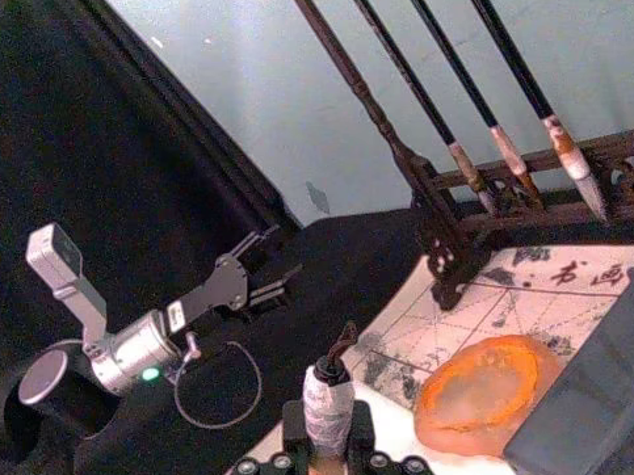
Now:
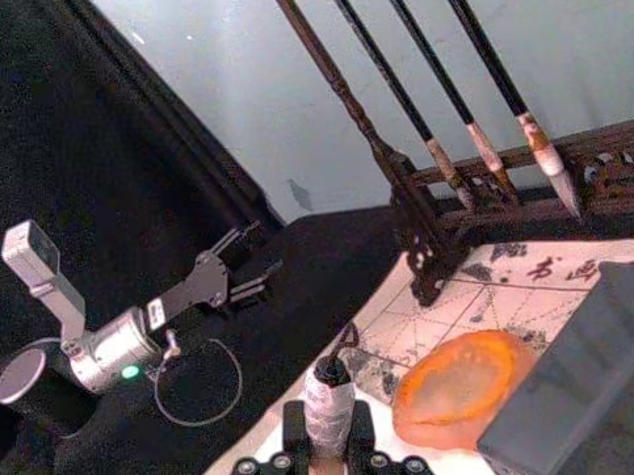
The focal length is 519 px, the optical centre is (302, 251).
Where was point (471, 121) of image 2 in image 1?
[495, 124]
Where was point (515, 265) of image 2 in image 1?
[538, 269]
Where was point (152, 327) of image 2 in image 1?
[172, 329]
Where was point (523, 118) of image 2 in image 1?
[548, 121]
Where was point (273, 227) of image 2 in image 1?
[290, 230]
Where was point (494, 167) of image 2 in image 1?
[517, 170]
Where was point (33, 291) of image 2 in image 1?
[56, 294]
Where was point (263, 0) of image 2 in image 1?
[282, 4]
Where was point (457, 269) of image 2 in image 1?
[478, 273]
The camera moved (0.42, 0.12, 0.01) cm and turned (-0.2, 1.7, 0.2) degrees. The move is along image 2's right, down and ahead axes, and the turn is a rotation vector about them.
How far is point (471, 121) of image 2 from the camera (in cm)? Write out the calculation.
In image 1: (495, 124)
Lens distortion: small
Without the rotation = (495, 124) rotated by (0.2, -1.7, -0.2) degrees = (477, 123)
Disparity in x = 477 - 471 = 6 px, too small to triangulate
Depth ≈ 34.6 cm
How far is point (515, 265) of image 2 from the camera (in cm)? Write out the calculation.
In image 1: (538, 269)
Lens distortion: small
Without the rotation = (538, 269) rotated by (0.2, -1.7, -0.2) degrees = (520, 266)
Disparity in x = 520 - 515 = 5 px, too small to triangulate
Depth ≈ 43.3 cm
